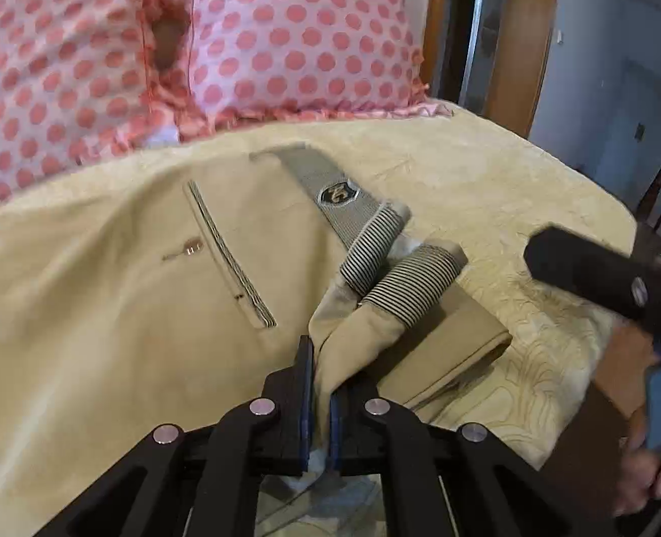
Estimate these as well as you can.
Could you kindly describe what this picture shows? A black two-jawed gripper pinches a tan garment with striped trim on a cream-covered bed, with pink polka-dot pillows behind it and a second black gripper at the right.
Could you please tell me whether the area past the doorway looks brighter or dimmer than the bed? Dimmer than the bed
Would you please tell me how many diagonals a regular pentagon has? A regular pentagon has five diagonals.
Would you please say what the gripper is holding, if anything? A beige piece of clothing
Which sits further from the lens, the point at x=121, y=225 or the cream bedspread seen at x=499, y=191? The cream bedspread seen at x=499, y=191.
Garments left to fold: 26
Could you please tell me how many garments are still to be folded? 26 garments
Say the depth of the spot seen at x=322, y=181. Measure in metres. About 0.198 metres.
